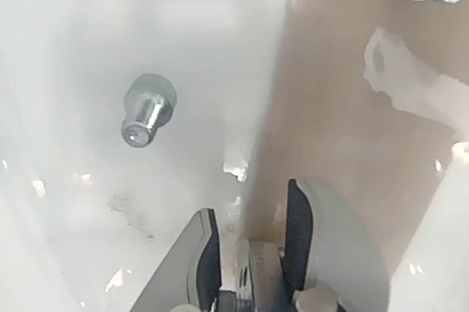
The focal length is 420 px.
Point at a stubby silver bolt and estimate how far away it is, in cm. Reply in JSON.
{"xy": [152, 98], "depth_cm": 10.8}
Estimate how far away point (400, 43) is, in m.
0.11
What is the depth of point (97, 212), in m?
0.14
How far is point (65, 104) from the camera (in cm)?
11.3
